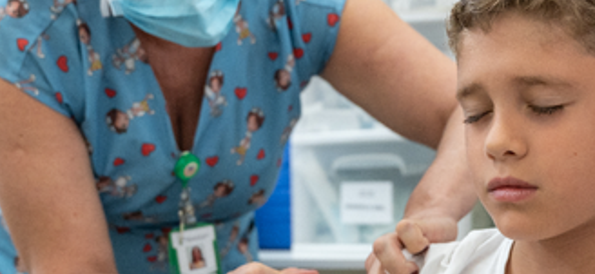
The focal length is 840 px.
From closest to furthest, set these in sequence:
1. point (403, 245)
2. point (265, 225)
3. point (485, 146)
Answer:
point (485, 146) < point (403, 245) < point (265, 225)

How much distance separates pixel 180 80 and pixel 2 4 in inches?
9.9

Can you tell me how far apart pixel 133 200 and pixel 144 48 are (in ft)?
0.70

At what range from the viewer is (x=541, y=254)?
807 mm

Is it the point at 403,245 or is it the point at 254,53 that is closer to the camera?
the point at 403,245

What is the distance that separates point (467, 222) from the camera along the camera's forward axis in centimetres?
199

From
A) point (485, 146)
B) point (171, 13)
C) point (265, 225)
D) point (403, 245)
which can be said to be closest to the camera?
point (485, 146)

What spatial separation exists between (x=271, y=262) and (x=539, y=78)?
51.2 inches

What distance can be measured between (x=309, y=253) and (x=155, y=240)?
2.47ft

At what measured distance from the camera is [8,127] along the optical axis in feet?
3.61

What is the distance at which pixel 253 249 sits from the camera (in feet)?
4.84

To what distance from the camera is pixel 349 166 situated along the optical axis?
2055 mm

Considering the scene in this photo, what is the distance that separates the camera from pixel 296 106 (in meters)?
1.30

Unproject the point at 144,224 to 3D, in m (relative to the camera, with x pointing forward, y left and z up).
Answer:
(1.27, 0.22, -0.13)

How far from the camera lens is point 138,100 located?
117cm

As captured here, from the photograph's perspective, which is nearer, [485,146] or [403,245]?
[485,146]

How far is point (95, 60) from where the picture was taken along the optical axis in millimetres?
1151

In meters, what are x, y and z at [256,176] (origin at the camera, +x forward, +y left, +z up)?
(1.28, 0.06, -0.06)

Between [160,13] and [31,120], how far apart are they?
21 centimetres

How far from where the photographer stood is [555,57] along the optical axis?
2.33ft

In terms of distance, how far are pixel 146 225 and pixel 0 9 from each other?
0.37m

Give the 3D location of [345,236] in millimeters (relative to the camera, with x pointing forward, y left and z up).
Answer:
(2077, -120, -246)

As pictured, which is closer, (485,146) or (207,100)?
(485,146)
